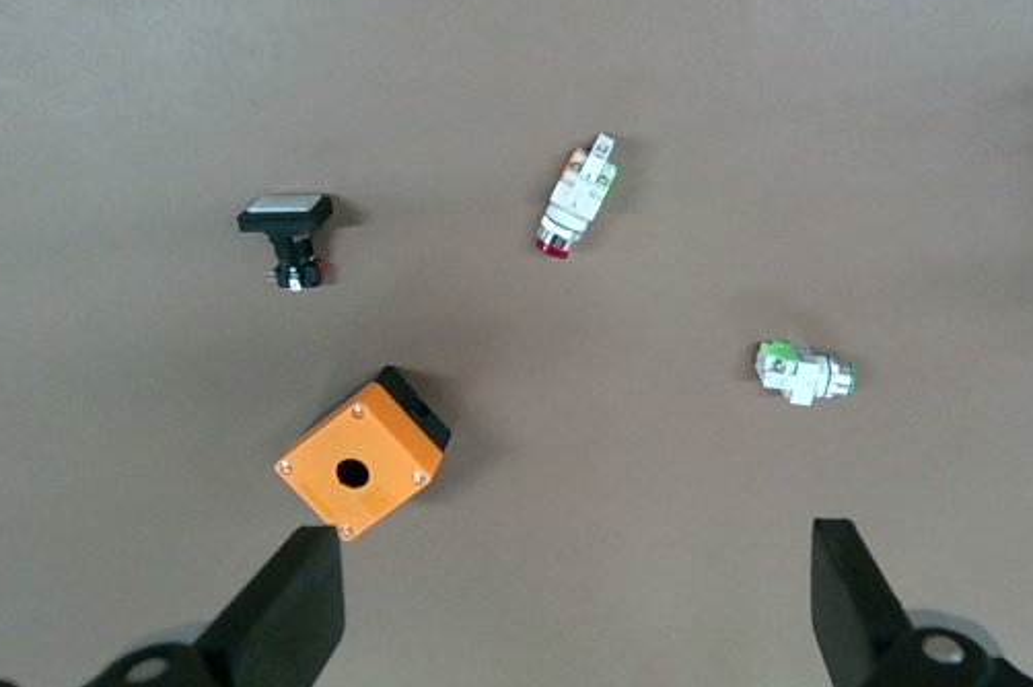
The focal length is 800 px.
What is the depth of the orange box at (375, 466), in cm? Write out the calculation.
Actual span ≈ 7.3 cm
Edge pixels: (331, 413), (404, 500)
Apparent span = √((404 - 331)² + (500 - 413)²) = 114 px
Distance = focal length · actual span / apparent span = 800 · 7.3 / 114 = 51.2 cm
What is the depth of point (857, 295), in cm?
54.9
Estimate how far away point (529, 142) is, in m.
0.523
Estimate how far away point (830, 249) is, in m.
0.541
